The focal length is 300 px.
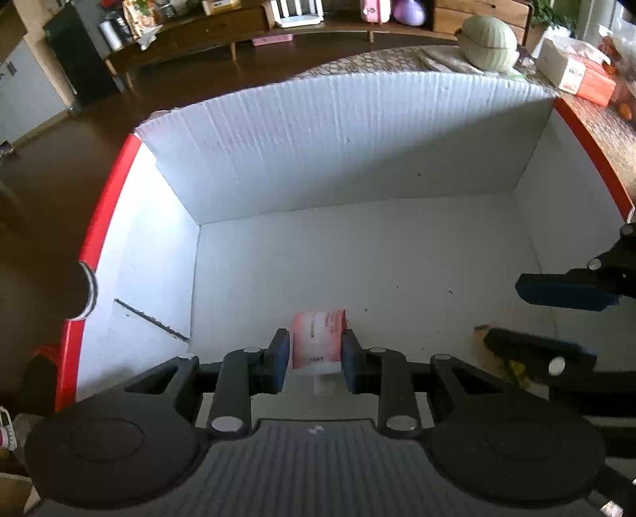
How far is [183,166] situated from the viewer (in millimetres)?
180

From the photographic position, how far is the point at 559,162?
138 millimetres

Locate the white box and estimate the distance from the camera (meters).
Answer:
[326, 143], 0.175 meters

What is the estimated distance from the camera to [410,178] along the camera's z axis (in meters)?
0.20

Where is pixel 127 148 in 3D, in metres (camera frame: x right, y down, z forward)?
(-0.112, -0.069, 0.141)

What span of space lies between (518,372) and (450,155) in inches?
5.86

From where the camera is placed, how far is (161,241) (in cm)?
17.7

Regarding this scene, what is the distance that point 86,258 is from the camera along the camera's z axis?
0.355 ft

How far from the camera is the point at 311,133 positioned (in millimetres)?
168

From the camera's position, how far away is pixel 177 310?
7.37 inches

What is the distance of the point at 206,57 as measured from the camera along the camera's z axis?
1.50 m

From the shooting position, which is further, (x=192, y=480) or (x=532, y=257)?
(x=532, y=257)

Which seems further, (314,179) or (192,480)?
(314,179)

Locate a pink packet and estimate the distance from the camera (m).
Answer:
[317,338], 0.146 m

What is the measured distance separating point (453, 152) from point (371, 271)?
10.1 cm

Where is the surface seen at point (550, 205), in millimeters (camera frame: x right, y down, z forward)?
(166, -42, 159)

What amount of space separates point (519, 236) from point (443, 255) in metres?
0.07

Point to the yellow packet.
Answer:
(513,368)

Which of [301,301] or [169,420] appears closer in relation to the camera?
[169,420]

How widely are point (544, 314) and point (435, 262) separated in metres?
0.10
